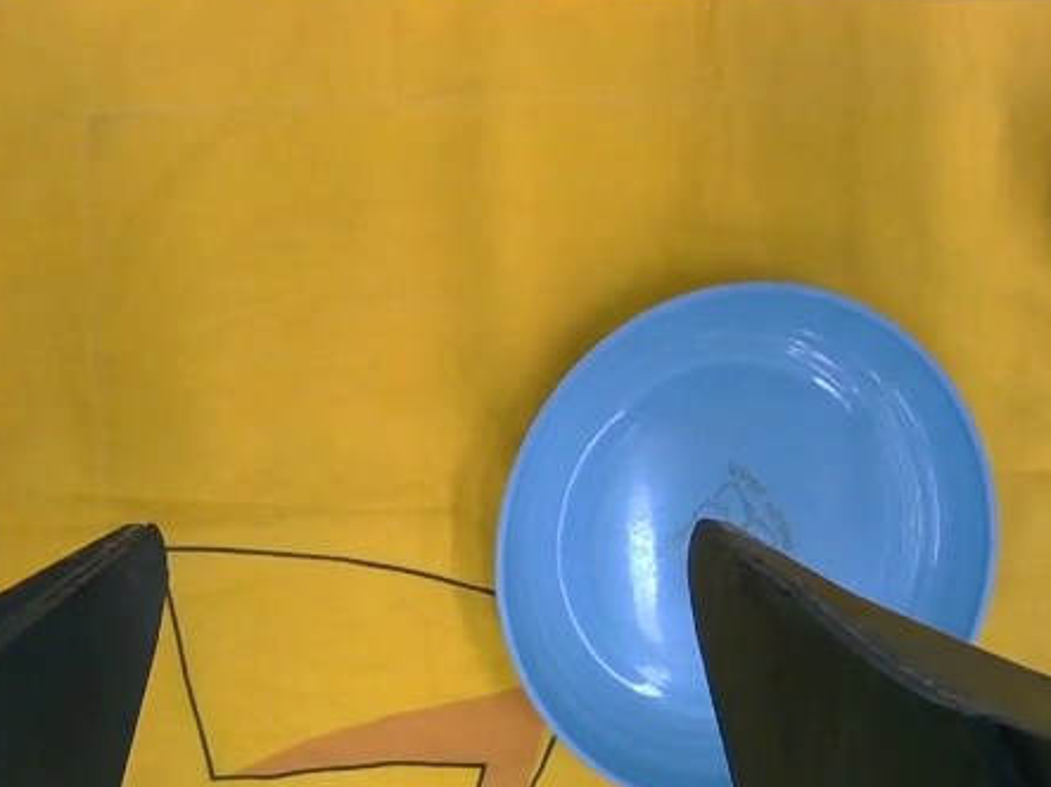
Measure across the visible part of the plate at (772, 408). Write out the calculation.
Actual size ≈ 19.5 cm
Edges: (522, 680), (943, 376)
Size in the image = √((943 − 522)² + (680 − 376)²) = 519 px
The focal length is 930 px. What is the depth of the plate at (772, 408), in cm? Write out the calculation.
Distance = focal length × actual size / size in the image = 930 × 19.5 / 519 = 34.9 cm
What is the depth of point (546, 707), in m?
0.333
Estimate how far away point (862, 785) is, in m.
0.089
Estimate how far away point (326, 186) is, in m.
0.330
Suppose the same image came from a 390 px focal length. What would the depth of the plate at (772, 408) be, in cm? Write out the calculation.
Distance = focal length × actual size / size in the image = 390 × 19.5 / 519 = 14.7 cm
